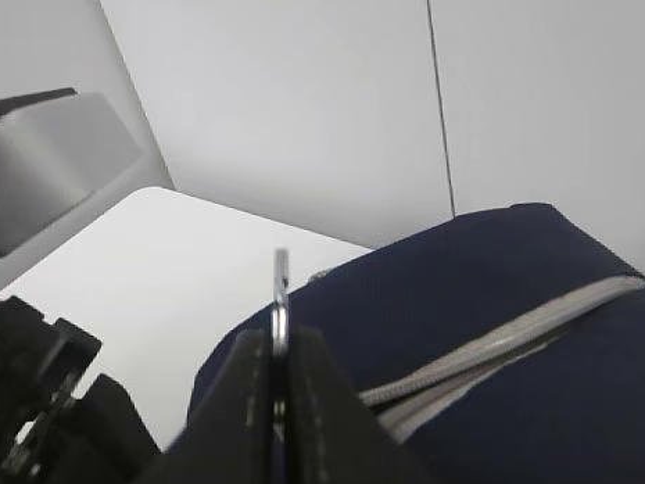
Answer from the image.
Tell me: the spot at (369,199) or the spot at (254,413), which is nearer the camera? Tell me briefly. It looks like the spot at (254,413) is nearer.
how far the spot at (369,199) from the spot at (323,425)
No need to be exact. Tell me briefly. The distance is about 58 cm.
Distance of the spot at (261,479) relative to the spot at (337,111)? No need to be exact. Tell me briefly. Looks like 56 cm.
i need the depth for the spot at (261,479)
No need to be exact. Tell me briefly. Somewhere near 8 cm.
Need depth of the spot at (337,111) from the camera. No need to be exact. Tell me briefly. Somewhere near 61 cm.
The spot at (321,438) is how far from the spot at (254,413)? No need to be exact. Tell me briefly. Approximately 1 cm.
Camera distance of the spot at (372,434)? No need to be exact. Tell me briefly. I'd say 8 cm.
